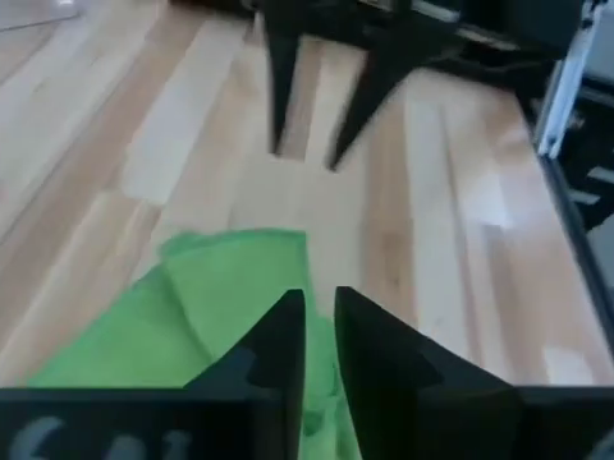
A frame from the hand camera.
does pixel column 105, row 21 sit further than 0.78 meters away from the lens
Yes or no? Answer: No
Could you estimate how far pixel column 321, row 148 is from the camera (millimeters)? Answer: 352 millimeters
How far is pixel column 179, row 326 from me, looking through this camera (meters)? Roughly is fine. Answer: 0.22 meters
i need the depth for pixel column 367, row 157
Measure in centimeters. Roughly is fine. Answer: 36 centimeters
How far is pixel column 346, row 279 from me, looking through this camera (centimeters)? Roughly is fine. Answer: 27 centimeters
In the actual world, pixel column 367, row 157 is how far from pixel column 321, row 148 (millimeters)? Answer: 41 millimeters
